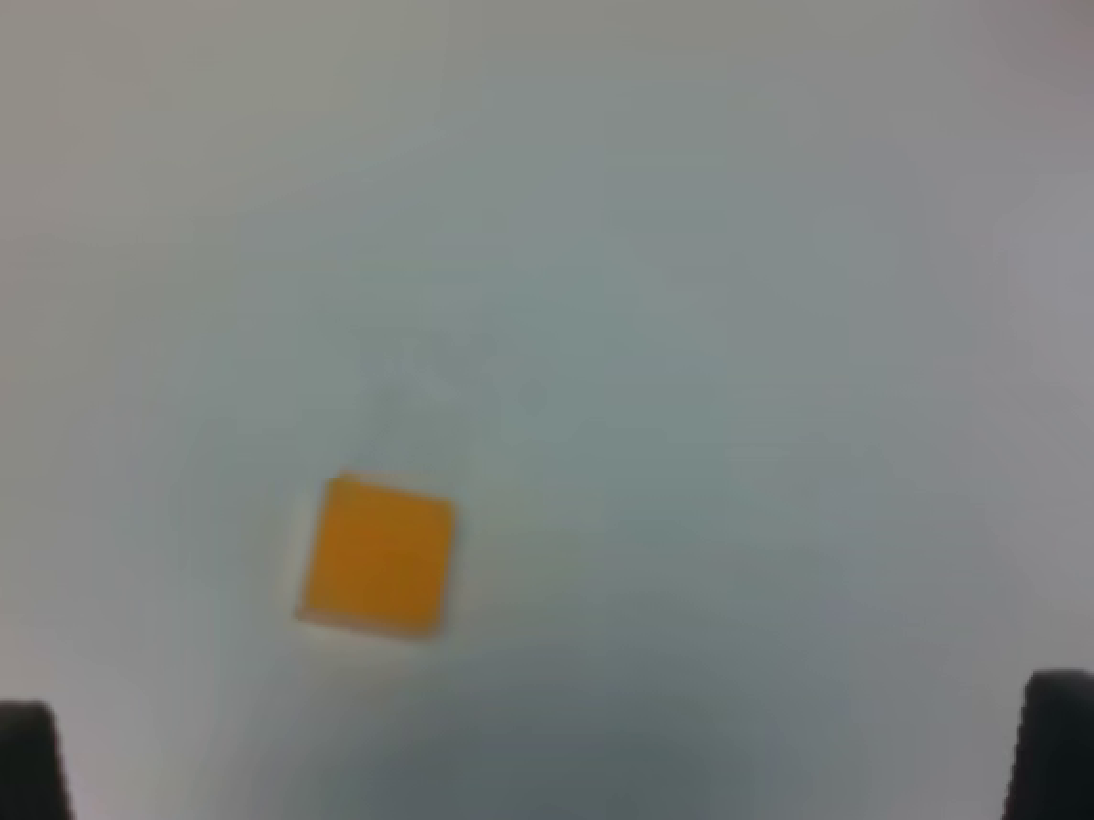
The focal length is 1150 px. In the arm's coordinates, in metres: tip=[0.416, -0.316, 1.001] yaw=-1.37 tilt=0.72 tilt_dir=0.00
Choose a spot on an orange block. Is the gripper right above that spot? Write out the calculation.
Orange block: pixel (377, 576)
Spot straight below the gripper: (352, 806)
Error right in the image ≈ 0.004 m
Error up in the image ≈ 0.065 m
Image right, in the arm's axes = (cos(yaw), sin(yaw)) = (cos(-1.37), sin(-1.37)) = (0.199, -0.980)
Image up, in the arm's axes = (-sin(yaw), cos(yaw)) = (0.980, 0.199)
Move = error right · image right + error up · image up = 0.004 · (0.199, -0.980) + 0.065 · (0.980, 0.199) = (0.064, 0.009) m
New position = tip + move = (0.416, -0.316) + (0.064, 0.009) = (0.480, -0.307) m
Distance to move = √(0.064² + 0.009²) = 0.065 m
Lined up (within 0.02 m)? 0.065 ≥ 0.02, so no
